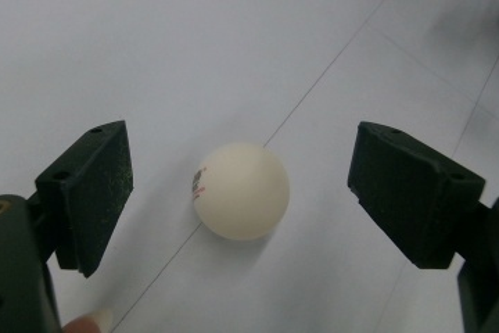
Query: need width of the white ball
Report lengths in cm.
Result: 3.7 cm
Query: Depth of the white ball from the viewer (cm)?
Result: 10.8 cm
